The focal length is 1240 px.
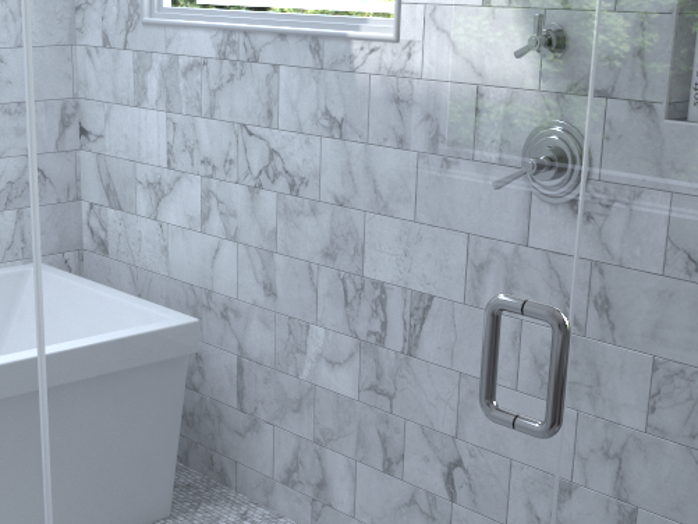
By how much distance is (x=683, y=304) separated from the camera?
4242 millimetres

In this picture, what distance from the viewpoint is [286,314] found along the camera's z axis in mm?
4392

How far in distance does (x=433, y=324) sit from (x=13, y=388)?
142 centimetres

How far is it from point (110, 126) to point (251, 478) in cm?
168

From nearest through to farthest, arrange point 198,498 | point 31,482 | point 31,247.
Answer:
point 31,482
point 198,498
point 31,247

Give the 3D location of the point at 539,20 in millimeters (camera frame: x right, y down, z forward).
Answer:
(665, -847, 4506)

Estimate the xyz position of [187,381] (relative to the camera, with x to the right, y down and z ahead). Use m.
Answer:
(-0.60, 0.44, 4.55)

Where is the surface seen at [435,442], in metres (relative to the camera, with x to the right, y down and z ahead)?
(0.28, 0.59, 4.02)

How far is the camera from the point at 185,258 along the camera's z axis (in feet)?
15.4

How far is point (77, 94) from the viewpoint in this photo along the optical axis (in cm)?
523

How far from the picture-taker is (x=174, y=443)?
13.8ft

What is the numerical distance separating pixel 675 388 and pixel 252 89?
1899mm

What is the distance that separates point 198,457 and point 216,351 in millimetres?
393

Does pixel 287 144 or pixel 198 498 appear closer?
pixel 198 498

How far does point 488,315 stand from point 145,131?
212cm

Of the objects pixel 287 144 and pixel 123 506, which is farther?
pixel 287 144

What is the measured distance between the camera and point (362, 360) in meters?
4.20

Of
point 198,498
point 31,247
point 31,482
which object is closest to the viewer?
point 31,482

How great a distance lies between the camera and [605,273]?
4213mm

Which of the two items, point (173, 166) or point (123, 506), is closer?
point (123, 506)

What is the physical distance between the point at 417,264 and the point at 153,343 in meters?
0.95

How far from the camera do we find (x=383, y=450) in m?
4.06

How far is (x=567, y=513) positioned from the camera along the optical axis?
3944mm
